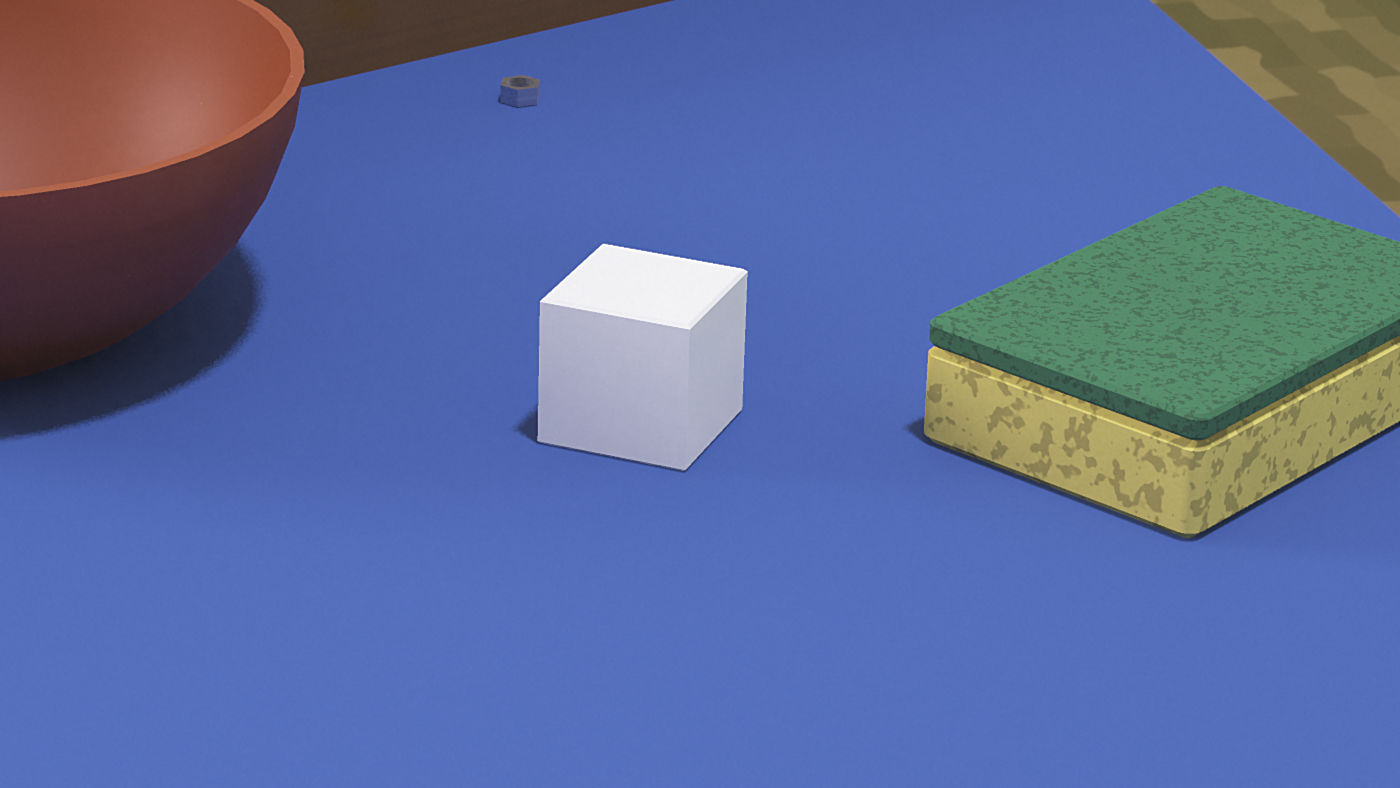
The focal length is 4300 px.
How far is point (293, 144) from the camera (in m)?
1.08
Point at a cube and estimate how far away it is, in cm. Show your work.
Pixel: (641, 356)
Edges: (622, 458), (659, 254)
Size in pixels = sqrt((659 - 622)^2 + (458 - 254)^2) = 207 px
Actual size: about 4.7 cm
Distance = focal length * actual size / size in pixels = 4300 * 4.7 / 207 = 97.6 cm
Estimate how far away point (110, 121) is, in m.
1.02
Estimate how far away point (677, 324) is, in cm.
90.6
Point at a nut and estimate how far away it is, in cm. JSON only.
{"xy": [520, 91], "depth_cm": 111.1}
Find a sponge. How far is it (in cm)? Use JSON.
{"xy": [1178, 360], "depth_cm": 90.9}
